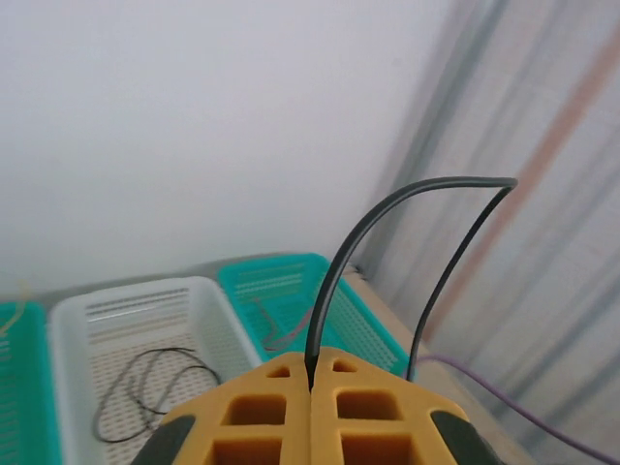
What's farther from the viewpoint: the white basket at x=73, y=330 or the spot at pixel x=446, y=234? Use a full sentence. Ranking the white basket at x=73, y=330 and the spot at pixel x=446, y=234 by depth, the farther comes out as the spot at pixel x=446, y=234.
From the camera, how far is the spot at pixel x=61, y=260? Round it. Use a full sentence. The spot at pixel x=61, y=260 lies at roughly 67 cm from the camera.
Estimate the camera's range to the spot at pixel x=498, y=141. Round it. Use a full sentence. In this image, the depth of the spot at pixel x=498, y=141 is roughly 76 cm.
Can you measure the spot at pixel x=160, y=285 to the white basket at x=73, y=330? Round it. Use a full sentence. A string stretched from the spot at pixel x=160, y=285 to the white basket at x=73, y=330 would measure 15 cm.
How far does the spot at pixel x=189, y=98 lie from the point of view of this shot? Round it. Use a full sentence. Seen from the camera, the spot at pixel x=189, y=98 lies at a depth of 61 cm.
